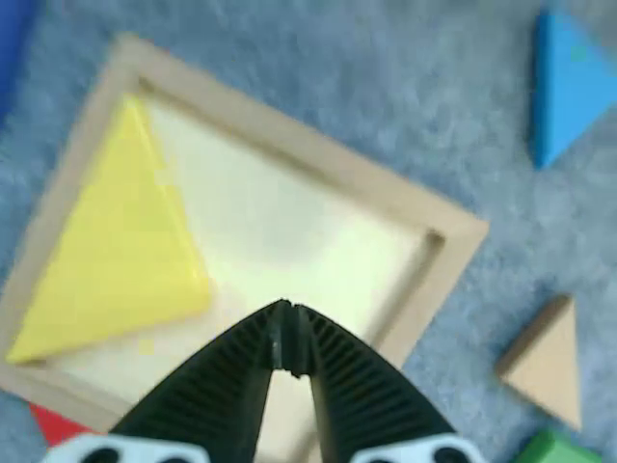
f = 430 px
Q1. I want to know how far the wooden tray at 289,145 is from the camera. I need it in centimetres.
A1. It's about 13.1 cm away.

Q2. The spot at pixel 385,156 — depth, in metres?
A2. Approximately 0.135 m.

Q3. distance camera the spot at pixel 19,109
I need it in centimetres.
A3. 13.1 cm from the camera.

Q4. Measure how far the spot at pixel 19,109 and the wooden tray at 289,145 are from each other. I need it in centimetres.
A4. About 8.2 cm apart.

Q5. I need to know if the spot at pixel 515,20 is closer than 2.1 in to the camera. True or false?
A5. false

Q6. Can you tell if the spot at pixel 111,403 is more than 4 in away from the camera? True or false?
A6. true

